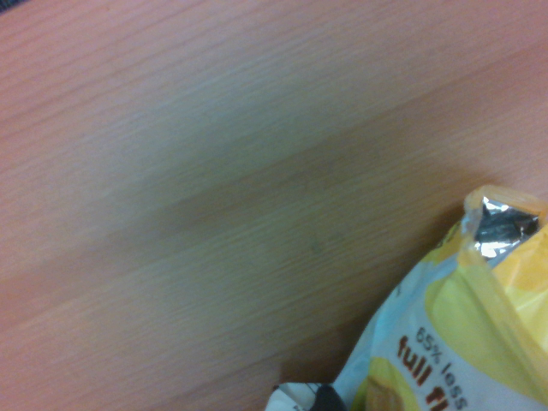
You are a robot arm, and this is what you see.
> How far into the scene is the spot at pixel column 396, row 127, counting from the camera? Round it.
I'd estimate 12 cm.
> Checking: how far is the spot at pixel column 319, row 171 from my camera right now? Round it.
Estimated at 12 cm.
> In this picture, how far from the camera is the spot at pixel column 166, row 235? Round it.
Around 13 cm.
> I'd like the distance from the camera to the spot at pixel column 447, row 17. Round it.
It's roughly 12 cm from the lens.
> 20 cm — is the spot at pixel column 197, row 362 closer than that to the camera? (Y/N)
Y
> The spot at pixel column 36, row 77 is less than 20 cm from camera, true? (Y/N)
Y
